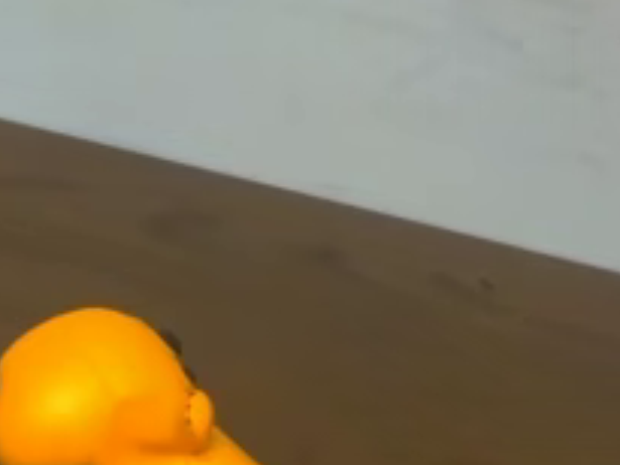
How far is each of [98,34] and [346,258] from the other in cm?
19.9

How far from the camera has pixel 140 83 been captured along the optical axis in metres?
0.599

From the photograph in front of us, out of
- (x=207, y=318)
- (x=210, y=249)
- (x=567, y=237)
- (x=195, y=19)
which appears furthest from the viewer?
(x=567, y=237)

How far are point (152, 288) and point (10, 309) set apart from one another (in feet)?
0.258

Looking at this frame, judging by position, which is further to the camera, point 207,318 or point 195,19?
point 195,19

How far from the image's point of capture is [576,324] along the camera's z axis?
1.931ft

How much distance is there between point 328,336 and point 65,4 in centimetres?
25.6

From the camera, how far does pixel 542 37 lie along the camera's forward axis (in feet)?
1.995

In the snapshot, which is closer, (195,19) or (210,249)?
(210,249)

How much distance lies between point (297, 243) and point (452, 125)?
0.422 feet

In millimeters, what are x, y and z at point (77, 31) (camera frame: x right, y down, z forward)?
(-141, -121, 582)

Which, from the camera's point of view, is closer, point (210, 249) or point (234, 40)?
point (210, 249)

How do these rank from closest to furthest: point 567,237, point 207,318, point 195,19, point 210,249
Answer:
point 207,318 < point 210,249 < point 195,19 < point 567,237

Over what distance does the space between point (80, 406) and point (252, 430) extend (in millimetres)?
120

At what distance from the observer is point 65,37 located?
58.2 cm

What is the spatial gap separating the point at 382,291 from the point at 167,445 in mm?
283

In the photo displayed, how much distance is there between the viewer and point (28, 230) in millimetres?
492

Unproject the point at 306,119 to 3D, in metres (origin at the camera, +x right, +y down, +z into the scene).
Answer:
(-0.005, -0.070, 0.619)

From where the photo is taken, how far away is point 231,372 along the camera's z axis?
0.436m

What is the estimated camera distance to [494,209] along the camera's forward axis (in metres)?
0.656

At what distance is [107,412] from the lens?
296 millimetres

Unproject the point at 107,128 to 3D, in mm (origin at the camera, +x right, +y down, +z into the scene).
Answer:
(-129, -66, 611)

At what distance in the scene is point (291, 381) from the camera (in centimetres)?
44.6
